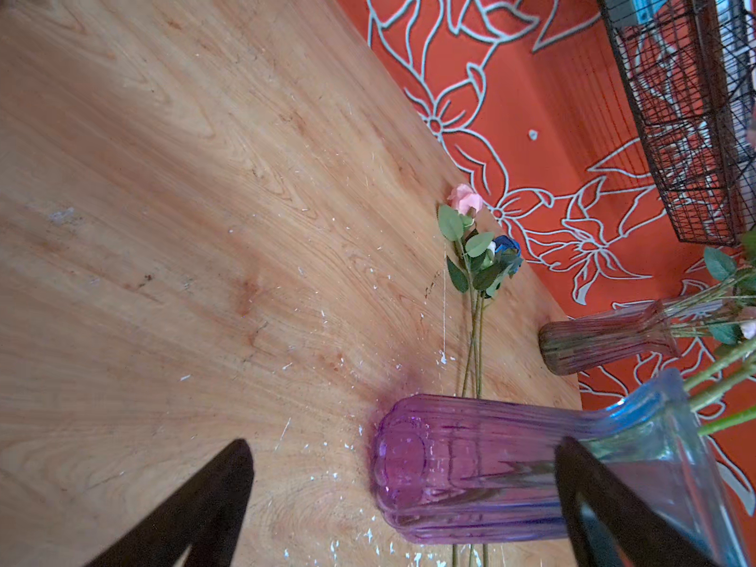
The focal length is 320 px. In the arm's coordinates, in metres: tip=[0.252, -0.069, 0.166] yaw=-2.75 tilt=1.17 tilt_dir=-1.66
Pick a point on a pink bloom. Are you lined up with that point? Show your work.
Pink bloom: at (465, 199)
Going straight down, the gripper lands at: (201, 457)
Error right in the picture ≈ 0.274 m
Error up in the picture ≈ 0.326 m
Picture right, in the arm's axes = (cos(yaw), sin(yaw)) = (cos(-2.75), sin(-2.75)) = (-0.924, -0.382)
Picture up, in the arm's axes = (-sin(yaw), cos(yaw)) = (0.382, -0.924)
Move = error right × picture right + error up × picture up = 0.274 × (-0.924, -0.382) + 0.326 × (0.382, -0.924) = (-0.129, -0.406) m
New position = tip + move = (0.252, -0.069) + (-0.129, -0.406) = (0.123, -0.475) m
Distance to move = √((-0.129)² + (-0.406)²) = 0.426 m
Lined up (within 0.02 m)? 0.426 ≥ 0.02, so no
